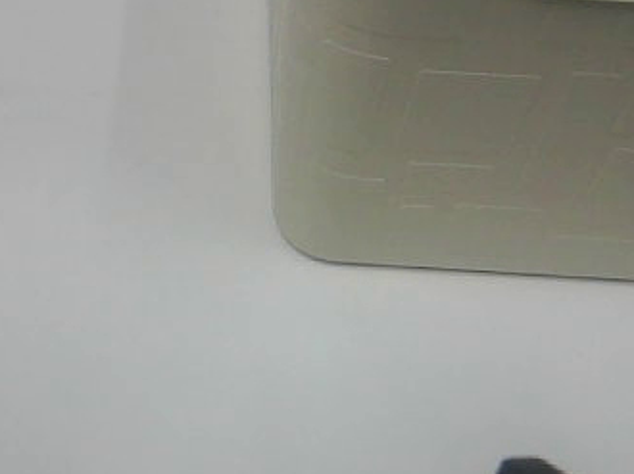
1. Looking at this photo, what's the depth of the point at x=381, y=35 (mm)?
369 millimetres
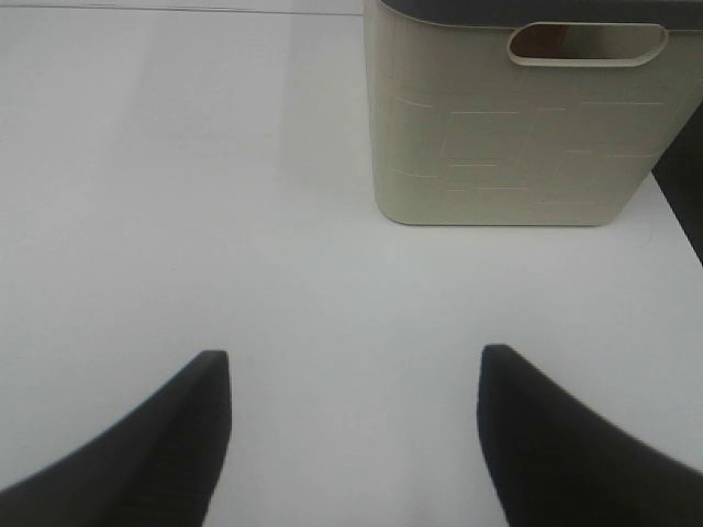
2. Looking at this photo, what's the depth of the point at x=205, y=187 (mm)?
493 millimetres
